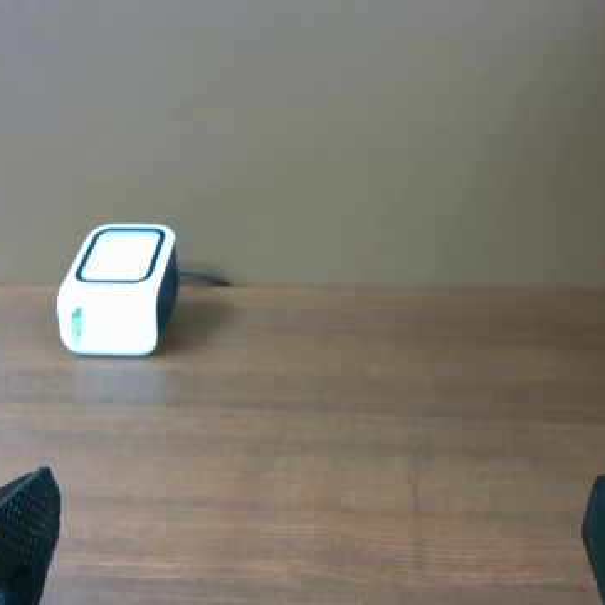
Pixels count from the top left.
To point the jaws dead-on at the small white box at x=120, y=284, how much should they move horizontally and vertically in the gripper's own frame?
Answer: left 184 mm; down 118 mm
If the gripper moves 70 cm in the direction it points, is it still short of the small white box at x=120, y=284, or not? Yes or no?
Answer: no
